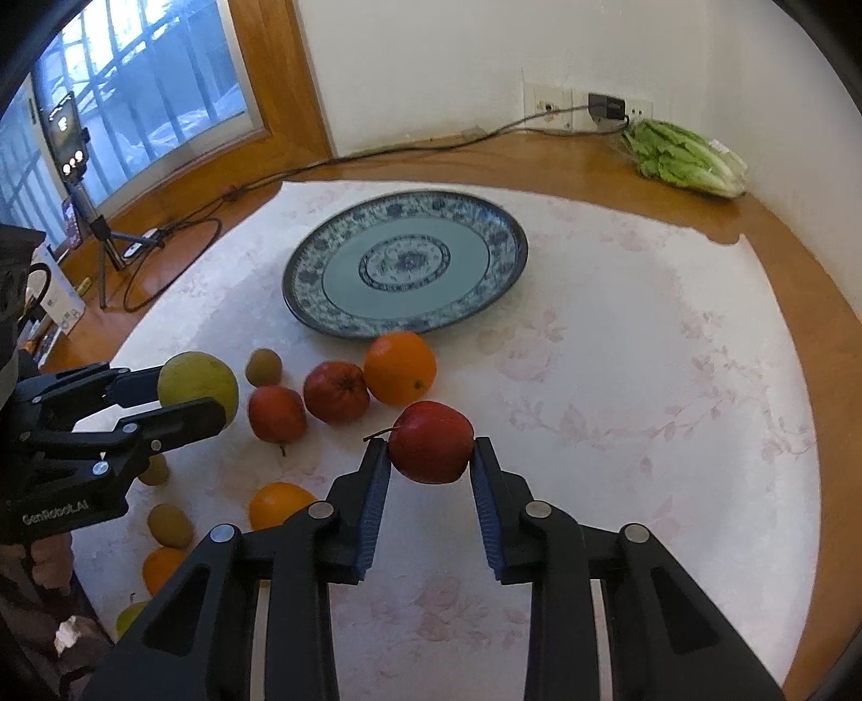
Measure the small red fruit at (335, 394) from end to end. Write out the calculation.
True span ≈ 2.9 cm
Opposite edges: (328, 361), (342, 422)
Apparent span = √((342 − 328)² + (422 − 361)²) = 63 px
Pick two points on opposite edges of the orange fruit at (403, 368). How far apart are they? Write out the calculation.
True span ≈ 3.4 cm
Opposite edges: (363, 372), (436, 365)
Apparent span = √((436 − 363)² + (372 − 365)²) = 73 px
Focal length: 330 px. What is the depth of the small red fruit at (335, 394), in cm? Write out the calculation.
Distance from the camera = focal length × true span ÷ apparent span = 330 × 2.9 ÷ 63 = 15.2 cm
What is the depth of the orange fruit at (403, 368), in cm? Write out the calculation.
Distance from the camera = focal length × true span ÷ apparent span = 330 × 3.4 ÷ 73 = 15.4 cm
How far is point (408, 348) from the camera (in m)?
0.152
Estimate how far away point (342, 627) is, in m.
0.105
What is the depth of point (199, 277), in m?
0.283
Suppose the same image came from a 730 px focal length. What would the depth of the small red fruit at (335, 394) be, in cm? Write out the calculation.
Distance from the camera = focal length × true span ÷ apparent span = 730 × 2.9 ÷ 63 = 33.6 cm
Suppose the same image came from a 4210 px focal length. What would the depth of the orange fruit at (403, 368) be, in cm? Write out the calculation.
Distance from the camera = focal length × true span ÷ apparent span = 4210 × 3.4 ÷ 73 = 196.1 cm
